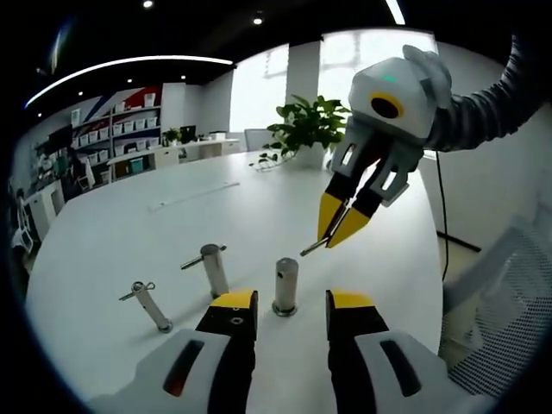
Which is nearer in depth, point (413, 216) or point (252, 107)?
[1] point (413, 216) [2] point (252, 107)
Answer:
1
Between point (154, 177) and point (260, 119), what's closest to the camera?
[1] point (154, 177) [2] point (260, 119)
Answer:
1
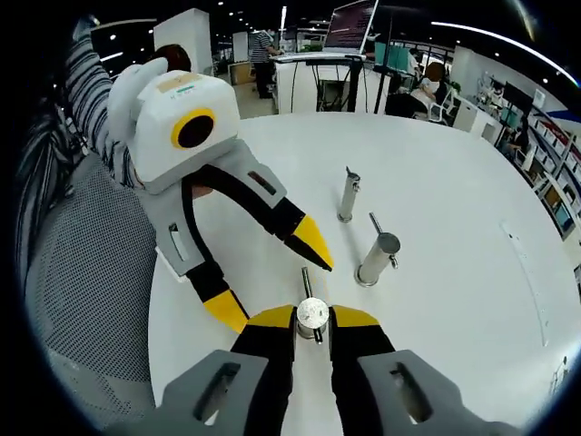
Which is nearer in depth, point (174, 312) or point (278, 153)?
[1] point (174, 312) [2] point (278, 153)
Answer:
1
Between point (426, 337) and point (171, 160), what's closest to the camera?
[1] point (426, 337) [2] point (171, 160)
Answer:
2
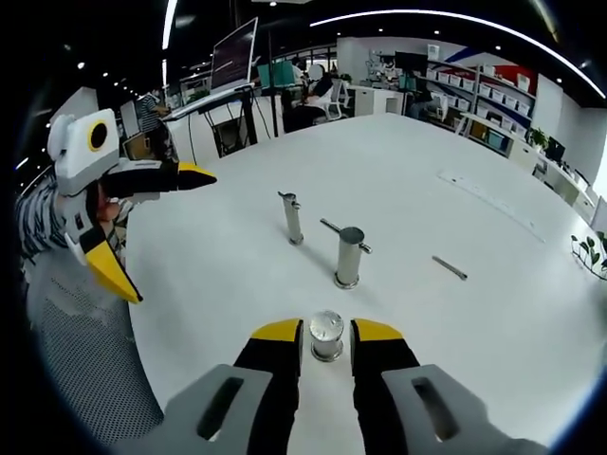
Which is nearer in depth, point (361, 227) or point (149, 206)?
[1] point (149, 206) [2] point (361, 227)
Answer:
2
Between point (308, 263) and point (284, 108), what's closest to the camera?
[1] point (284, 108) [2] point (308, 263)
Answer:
2
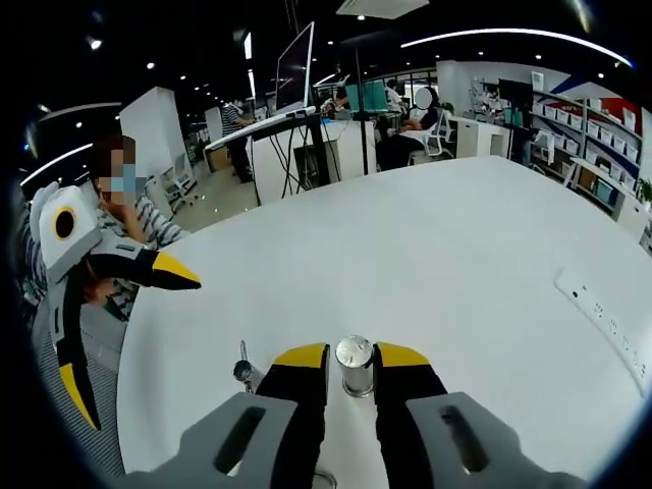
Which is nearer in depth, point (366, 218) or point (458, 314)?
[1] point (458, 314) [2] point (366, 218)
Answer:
1
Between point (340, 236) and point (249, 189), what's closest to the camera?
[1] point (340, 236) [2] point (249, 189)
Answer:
1
